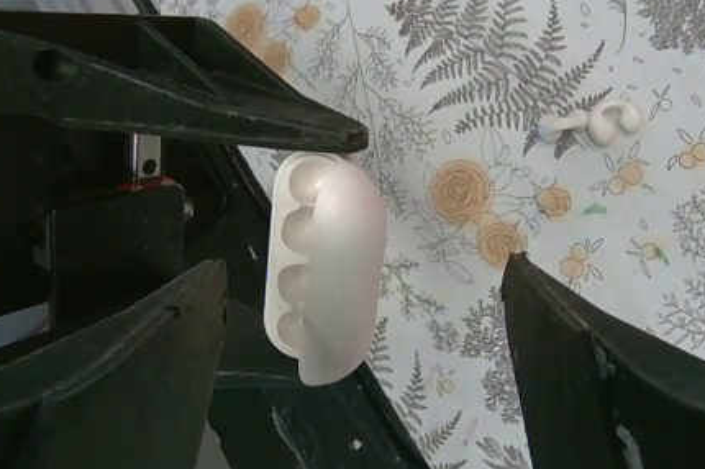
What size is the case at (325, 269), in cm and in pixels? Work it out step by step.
Actual span ≈ 6.8 cm
Opposite edges: (317, 386), (333, 154)
Span in pixels = √((333 − 317)² + (386 − 154)²) = 233 px
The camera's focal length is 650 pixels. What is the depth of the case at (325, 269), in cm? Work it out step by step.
Depth = focal length × actual span / span in pixels = 650 × 6.8 / 233 = 19.0 cm
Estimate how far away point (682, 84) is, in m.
0.34
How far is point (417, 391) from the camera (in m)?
0.39
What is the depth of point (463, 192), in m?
0.40
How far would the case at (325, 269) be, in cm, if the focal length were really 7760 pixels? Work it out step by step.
Depth = focal length × actual span / span in pixels = 7760 × 6.8 / 233 = 226.5 cm
